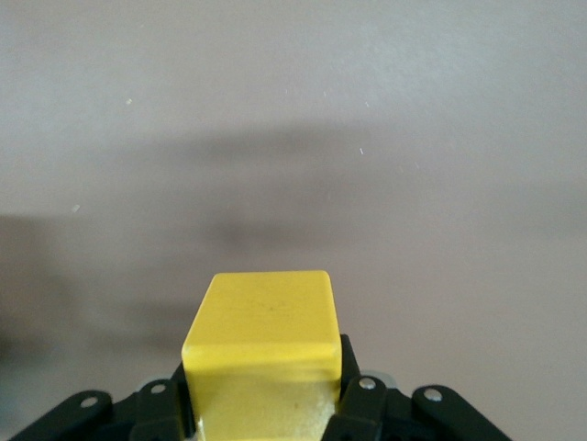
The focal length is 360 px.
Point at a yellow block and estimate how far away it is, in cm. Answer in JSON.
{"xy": [261, 354], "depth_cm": 11.1}
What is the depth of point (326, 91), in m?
0.348
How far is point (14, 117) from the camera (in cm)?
40.2
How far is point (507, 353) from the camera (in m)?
0.414
